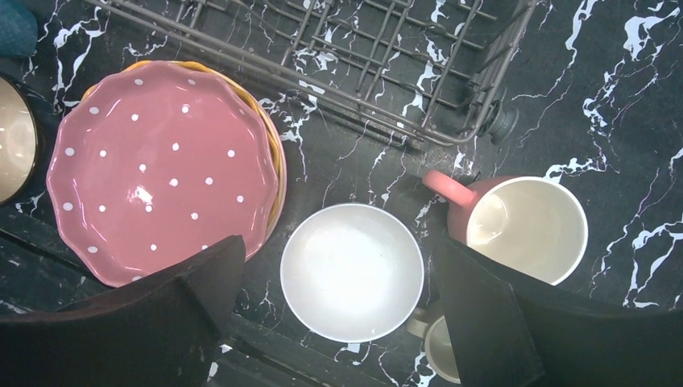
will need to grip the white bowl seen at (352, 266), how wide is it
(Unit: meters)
0.117
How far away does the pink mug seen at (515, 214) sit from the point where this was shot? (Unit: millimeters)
320
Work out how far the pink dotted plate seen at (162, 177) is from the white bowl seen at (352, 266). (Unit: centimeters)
18.1
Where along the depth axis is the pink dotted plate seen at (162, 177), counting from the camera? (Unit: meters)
0.303
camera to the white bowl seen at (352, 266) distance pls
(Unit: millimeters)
288
